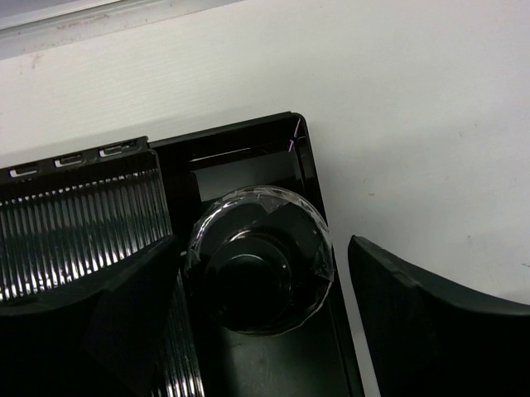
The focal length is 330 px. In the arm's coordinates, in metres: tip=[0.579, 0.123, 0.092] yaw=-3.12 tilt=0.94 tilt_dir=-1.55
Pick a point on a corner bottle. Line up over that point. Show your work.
Corner bottle: pixel (258, 277)
Spot straight below the gripper: (262, 242)
Error right in the picture ≈ 0.001 m
Error up in the picture ≈ -0.008 m
Picture right, in the arm's axes = (cos(yaw), sin(yaw)) = (cos(-3.12), sin(-3.12)) = (-1.000, -0.022)
Picture up, in the arm's axes = (-sin(yaw), cos(yaw)) = (0.022, -1.000)
Move = error right × picture right + error up × picture up = 0.001 × (-1.000, -0.022) + (-0.008) × (0.022, -1.000) = (-0.001, 0.008) m
New position = tip + move = (0.579, 0.123) + (-0.001, 0.008) = (0.578, 0.131) m
Length of the move = √((-0.001)² + 0.008²) = 0.008 m
Lined up before moving (within 0.02 m)? 0.008 < 0.02, so yes
